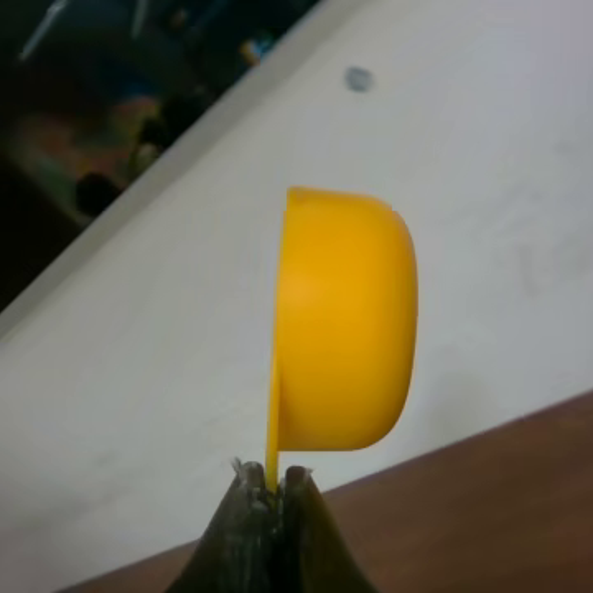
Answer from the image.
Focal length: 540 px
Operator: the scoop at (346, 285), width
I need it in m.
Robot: A grasp on the scoop at (346, 285) requires a jaw opening of about 0.027 metres.
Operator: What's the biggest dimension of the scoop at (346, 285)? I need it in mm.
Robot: Physically, the scoop at (346, 285) is about 51 millimetres in length.
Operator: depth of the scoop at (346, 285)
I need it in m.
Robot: The camera sees the scoop at (346, 285) at a depth of 0.096 metres.
